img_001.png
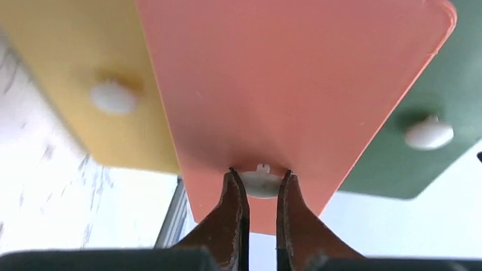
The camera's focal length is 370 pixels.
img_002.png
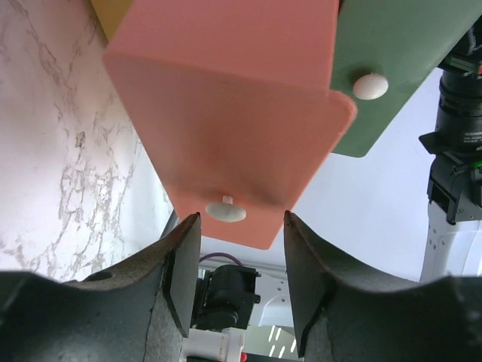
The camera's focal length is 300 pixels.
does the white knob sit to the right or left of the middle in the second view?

right

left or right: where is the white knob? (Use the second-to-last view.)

right

